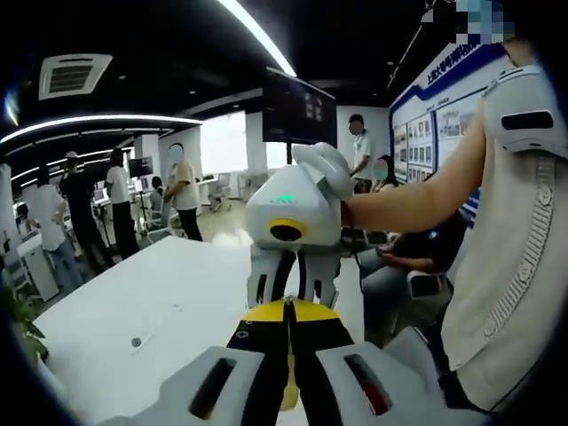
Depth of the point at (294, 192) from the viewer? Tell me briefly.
The point at (294, 192) is at a depth of 0.13 m.
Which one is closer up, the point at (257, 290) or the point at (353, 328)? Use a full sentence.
Weighing the point at (257, 290) against the point at (353, 328) for camera distance, the nearer is the point at (257, 290).
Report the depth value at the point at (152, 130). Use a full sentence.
Seen from the camera, the point at (152, 130) lies at a depth of 4.67 m.
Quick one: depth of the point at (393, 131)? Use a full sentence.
The camera is separated from the point at (393, 131) by 3.65 m.
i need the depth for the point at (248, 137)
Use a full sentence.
The photo places the point at (248, 137) at a depth of 5.04 m.
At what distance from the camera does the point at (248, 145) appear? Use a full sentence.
Looking through the camera, the point at (248, 145) is about 5.10 m away.
